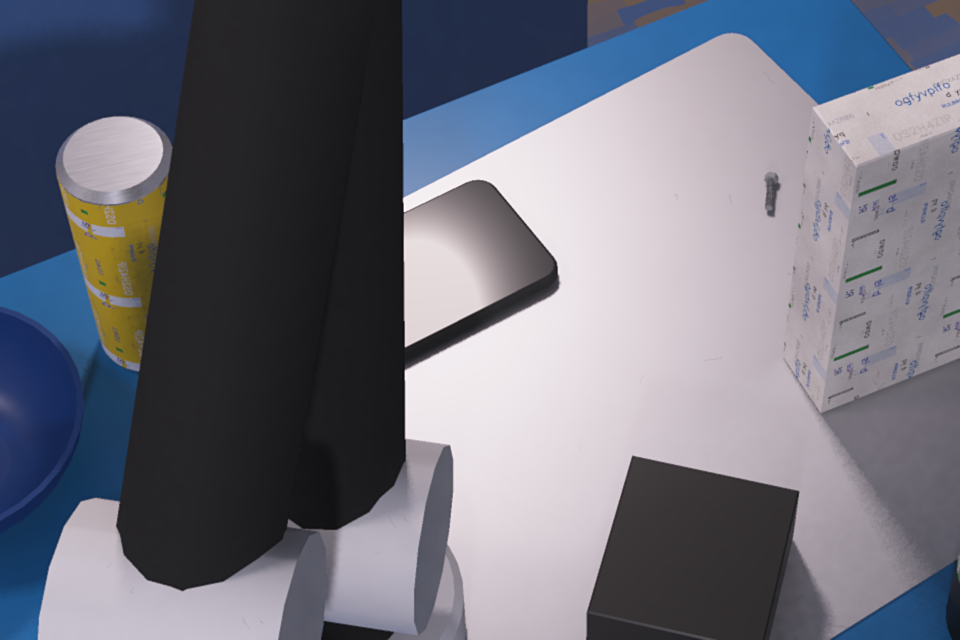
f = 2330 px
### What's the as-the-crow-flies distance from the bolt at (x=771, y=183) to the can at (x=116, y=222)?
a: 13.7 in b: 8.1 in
a

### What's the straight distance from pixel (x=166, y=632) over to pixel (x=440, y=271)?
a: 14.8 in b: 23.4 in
a

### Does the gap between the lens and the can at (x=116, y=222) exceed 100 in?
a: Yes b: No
b

